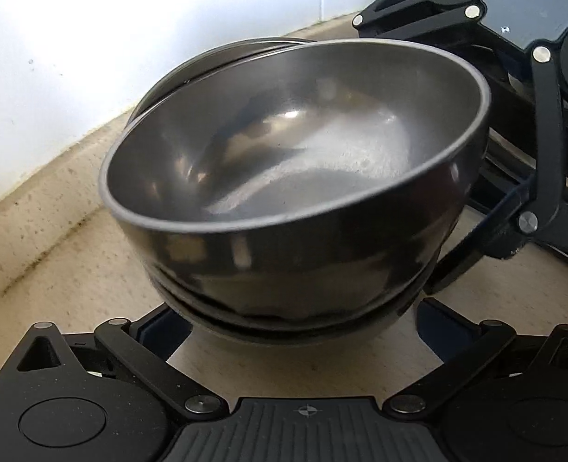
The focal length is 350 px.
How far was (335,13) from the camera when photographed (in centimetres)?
32.4

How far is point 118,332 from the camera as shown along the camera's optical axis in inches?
3.51

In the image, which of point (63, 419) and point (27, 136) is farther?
point (27, 136)

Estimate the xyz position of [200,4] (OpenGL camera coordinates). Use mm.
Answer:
(-65, 167, -213)

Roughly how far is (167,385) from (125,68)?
0.21 m

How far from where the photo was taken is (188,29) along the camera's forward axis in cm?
21.7

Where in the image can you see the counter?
[53,260]

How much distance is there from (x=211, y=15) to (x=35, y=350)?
24.9 centimetres

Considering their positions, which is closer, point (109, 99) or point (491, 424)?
point (491, 424)

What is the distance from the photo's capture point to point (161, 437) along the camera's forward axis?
0.05 meters

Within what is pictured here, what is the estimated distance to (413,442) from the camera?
4.9 centimetres

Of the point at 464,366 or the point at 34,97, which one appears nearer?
the point at 464,366

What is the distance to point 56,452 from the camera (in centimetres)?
4.0

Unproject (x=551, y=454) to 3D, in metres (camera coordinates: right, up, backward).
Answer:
(0.043, -0.038, -0.035)

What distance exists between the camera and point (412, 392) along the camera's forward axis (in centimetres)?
6.2

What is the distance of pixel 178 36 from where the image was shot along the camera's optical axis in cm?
21.5

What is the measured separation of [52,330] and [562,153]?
0.17 meters

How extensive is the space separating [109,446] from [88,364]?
0.05m
